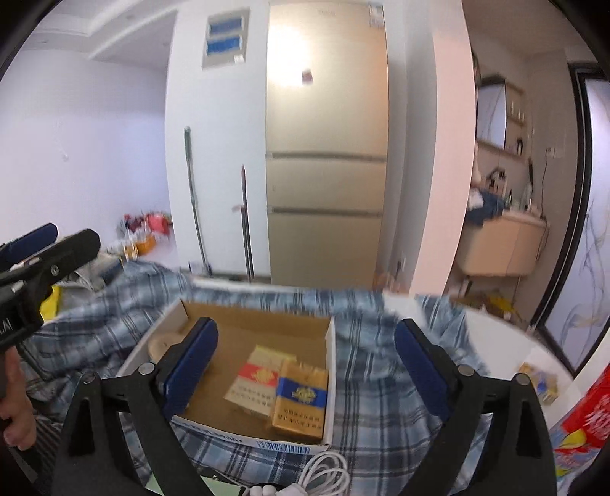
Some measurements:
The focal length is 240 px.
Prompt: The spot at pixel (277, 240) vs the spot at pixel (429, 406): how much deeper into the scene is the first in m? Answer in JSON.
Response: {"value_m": 1.033}

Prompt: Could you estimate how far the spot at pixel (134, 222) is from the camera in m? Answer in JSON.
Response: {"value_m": 2.325}

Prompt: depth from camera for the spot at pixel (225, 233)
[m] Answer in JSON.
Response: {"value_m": 1.668}

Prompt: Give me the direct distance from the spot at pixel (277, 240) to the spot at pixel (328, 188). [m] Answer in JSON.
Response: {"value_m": 0.339}

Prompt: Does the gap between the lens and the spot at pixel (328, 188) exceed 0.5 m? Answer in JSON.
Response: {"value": true}

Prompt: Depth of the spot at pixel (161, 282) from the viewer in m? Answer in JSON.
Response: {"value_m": 0.411}

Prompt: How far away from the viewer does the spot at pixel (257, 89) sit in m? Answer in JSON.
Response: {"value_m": 1.215}

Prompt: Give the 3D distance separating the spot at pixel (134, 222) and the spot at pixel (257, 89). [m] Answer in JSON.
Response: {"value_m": 2.209}

